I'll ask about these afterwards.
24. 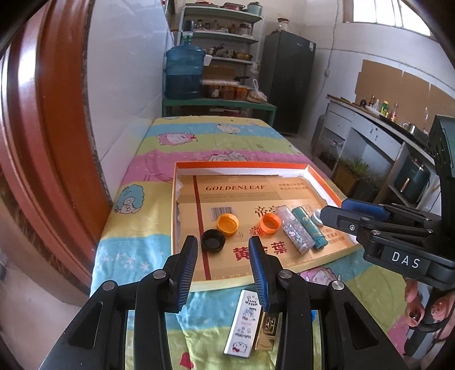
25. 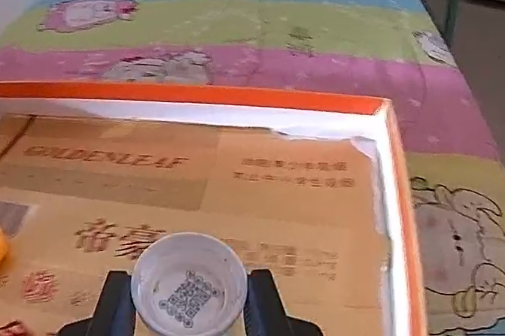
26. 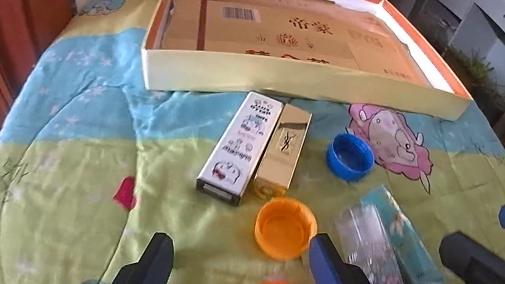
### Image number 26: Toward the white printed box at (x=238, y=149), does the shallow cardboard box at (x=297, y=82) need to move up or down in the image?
down

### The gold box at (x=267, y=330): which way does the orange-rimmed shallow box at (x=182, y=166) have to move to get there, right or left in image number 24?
right

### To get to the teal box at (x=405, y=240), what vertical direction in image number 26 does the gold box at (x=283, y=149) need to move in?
down

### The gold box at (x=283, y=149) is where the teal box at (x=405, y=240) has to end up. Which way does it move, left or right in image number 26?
left

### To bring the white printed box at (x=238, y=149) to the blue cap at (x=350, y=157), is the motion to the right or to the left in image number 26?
right

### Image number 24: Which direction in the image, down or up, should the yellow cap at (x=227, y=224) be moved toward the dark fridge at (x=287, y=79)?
up

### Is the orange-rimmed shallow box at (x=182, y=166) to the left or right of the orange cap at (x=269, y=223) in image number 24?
left

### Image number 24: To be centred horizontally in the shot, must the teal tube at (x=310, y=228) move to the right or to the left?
left

